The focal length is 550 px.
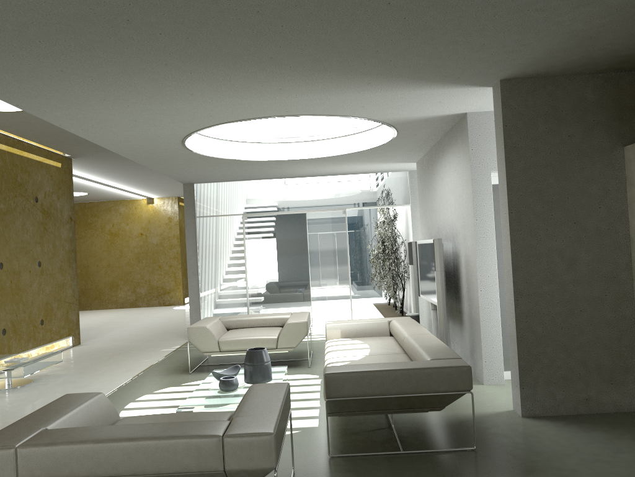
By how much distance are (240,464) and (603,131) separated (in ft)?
12.3

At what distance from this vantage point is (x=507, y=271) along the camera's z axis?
451cm

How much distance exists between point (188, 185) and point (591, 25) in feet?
23.9

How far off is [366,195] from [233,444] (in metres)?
7.20

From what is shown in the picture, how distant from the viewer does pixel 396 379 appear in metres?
3.75

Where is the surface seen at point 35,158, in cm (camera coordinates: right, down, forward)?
(-439, -125, 857)

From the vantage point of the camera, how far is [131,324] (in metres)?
12.4

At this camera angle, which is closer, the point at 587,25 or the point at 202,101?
the point at 587,25

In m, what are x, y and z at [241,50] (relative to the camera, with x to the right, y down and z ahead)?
(-0.48, -1.19, 3.48)

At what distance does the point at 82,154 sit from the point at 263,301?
13.2 ft

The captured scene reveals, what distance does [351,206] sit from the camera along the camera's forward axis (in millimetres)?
9458

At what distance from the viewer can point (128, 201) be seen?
16.7 metres

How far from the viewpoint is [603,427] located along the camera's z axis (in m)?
4.03

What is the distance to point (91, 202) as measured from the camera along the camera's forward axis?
16762 millimetres

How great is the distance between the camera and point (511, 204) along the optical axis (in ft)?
14.5

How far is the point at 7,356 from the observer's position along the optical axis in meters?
6.94

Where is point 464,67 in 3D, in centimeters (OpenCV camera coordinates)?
(109, -126, 407)

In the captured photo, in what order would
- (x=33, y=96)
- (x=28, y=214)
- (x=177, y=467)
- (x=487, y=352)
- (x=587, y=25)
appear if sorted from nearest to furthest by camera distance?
1. (x=177, y=467)
2. (x=587, y=25)
3. (x=33, y=96)
4. (x=487, y=352)
5. (x=28, y=214)

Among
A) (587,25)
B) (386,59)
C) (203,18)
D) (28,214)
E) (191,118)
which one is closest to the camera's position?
(203,18)

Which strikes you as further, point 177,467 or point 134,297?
point 134,297

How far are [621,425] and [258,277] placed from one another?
6.32m

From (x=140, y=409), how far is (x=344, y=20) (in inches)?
158

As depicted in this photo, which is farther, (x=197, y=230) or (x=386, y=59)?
(x=197, y=230)
